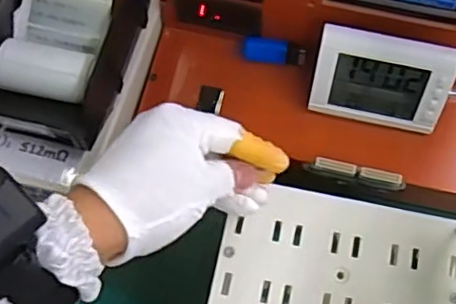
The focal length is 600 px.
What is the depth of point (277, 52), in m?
0.542
